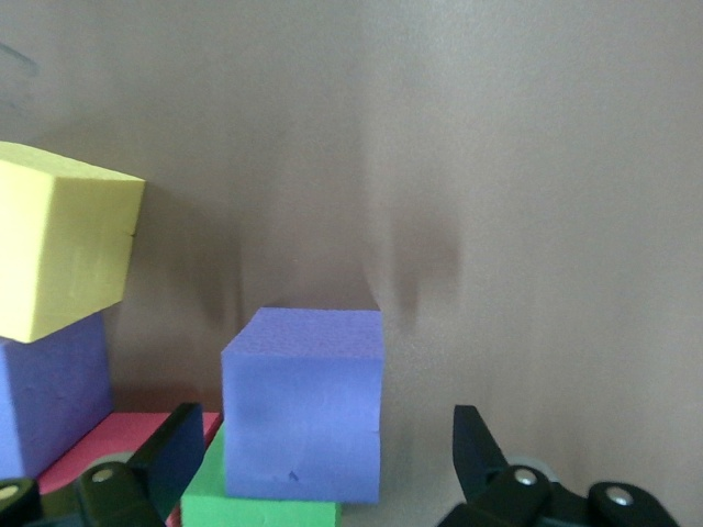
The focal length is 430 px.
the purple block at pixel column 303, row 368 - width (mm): 53
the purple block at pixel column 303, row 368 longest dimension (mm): 79
